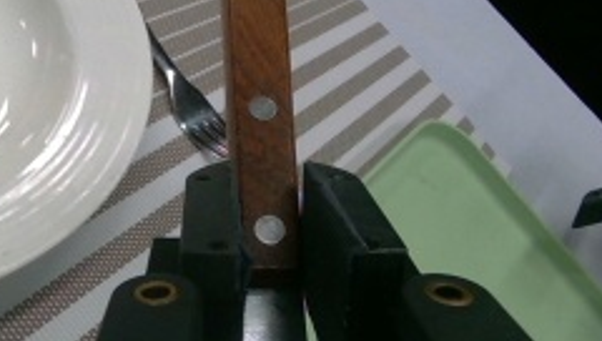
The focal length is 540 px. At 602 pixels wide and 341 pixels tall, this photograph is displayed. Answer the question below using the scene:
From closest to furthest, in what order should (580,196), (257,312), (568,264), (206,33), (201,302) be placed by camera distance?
(201,302) < (257,312) < (206,33) < (568,264) < (580,196)

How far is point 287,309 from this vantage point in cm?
9.6

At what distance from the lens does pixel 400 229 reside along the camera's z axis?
1.003 feet

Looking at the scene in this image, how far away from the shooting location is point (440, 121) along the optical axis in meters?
0.362

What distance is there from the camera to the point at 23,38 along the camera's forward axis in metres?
0.212

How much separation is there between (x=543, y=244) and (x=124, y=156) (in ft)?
0.932

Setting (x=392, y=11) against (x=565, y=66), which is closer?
(x=392, y=11)

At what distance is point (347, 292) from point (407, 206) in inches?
9.67

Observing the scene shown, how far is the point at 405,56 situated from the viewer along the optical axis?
40.6 centimetres

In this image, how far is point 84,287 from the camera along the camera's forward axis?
0.192 metres

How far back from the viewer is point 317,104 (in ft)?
1.068

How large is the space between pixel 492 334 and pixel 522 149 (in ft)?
1.283

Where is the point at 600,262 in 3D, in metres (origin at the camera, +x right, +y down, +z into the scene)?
(0.205, 0.065, 0.412)

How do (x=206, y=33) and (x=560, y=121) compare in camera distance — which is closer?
(x=206, y=33)

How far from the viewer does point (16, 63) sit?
20.7cm

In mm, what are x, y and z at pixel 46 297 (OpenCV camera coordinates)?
(-91, 45, 181)

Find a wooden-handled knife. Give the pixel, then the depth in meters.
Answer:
(254, 91), 0.106 meters

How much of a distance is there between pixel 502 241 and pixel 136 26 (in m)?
0.254
